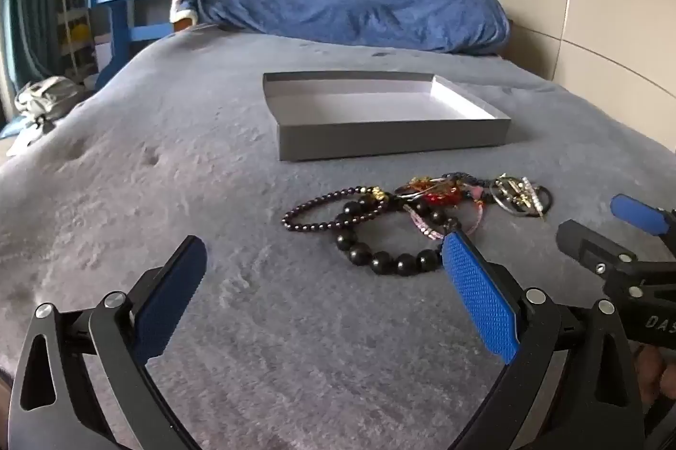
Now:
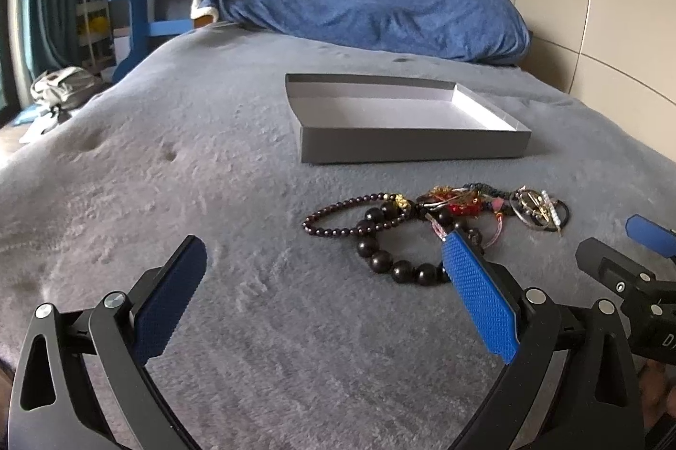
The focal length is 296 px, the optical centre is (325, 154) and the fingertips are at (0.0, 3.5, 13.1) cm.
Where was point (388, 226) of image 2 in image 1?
[365, 218]
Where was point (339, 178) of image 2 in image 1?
[318, 174]
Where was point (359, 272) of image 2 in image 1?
[339, 265]
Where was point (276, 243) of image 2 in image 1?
[257, 240]
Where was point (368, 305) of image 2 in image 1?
[348, 297]
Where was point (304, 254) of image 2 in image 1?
[284, 249]
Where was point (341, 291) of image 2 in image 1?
[321, 284]
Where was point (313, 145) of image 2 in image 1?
[289, 143]
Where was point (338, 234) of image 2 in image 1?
[317, 229]
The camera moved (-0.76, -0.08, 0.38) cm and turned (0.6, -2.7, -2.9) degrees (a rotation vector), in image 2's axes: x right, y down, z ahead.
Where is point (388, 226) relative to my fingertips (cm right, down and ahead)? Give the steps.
Match in image 1: (365, 218)
Lens distortion: too large to triangulate
Estimated depth ≈ 18.8 cm
Right of the camera ≈ 4.2 cm
Down from the camera ≈ 4.7 cm
From the fingertips = (right, down, depth) - fingertips = (4.2, 4.7, 18.8) - (0.0, 3.5, 13.1) = (4.2, 1.2, 5.7) cm
Would the fingertips close on that exact spot? no
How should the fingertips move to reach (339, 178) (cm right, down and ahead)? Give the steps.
Match in image 1: (318, 174)
Lens distortion: small
Without the rotation = (318, 174) rotated by (-0.6, 2.7, 2.9) degrees = (331, 177)
Disparity in x = 331 - 339 = -8 px, too small to triangulate
Estimated depth ≈ 25.5 cm
Right of the camera = (x - centre x) · depth / focal length = (339 - 325) · 25.5 / 296 = 1.2 cm
Down from the camera = (y - centre y) · depth / focal length = (178 - 154) · 25.5 / 296 = 2.1 cm
From the fingertips = (right, down, depth) - fingertips = (1.2, 2.1, 25.5) - (0.0, 3.5, 13.1) = (1.2, -1.4, 12.4) cm
Would the fingertips close on that exact spot? no
